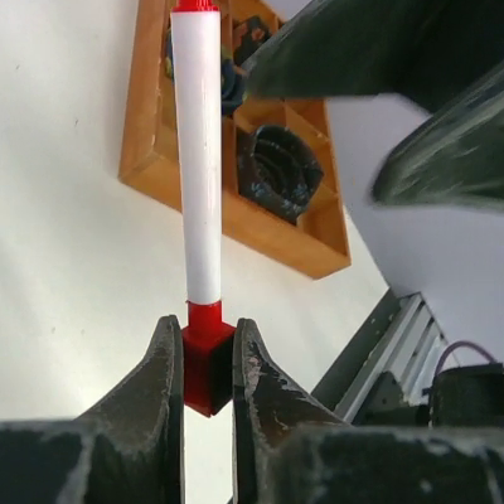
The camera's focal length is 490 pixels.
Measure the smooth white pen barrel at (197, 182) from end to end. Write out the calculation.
True span ≈ 6.4 cm
Edge pixels: (195, 11), (199, 303)
Apparent span = √((199 − 195)² + (303 − 11)²) = 292 px
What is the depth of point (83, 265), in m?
0.345
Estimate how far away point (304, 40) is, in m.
0.140
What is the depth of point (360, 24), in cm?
14.8
